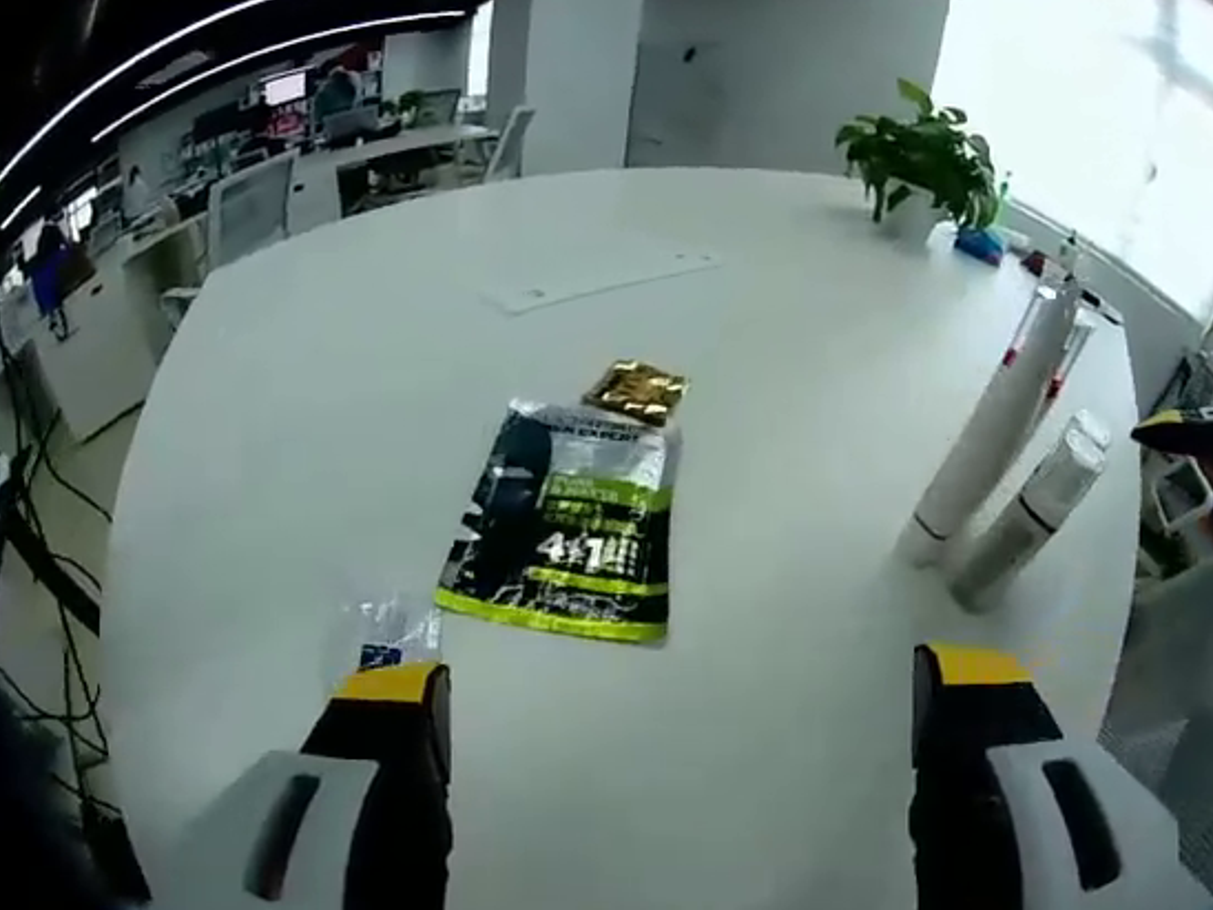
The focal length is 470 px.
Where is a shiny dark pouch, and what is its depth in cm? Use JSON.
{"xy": [565, 525], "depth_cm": 24.4}
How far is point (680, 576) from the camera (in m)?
0.24
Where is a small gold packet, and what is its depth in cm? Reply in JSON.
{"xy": [634, 390], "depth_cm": 34.0}
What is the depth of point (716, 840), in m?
0.14
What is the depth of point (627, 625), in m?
0.21
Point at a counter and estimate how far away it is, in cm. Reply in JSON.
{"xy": [689, 753], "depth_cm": 16.8}
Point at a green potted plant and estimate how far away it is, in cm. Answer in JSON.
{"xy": [926, 153], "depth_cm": 70.7}
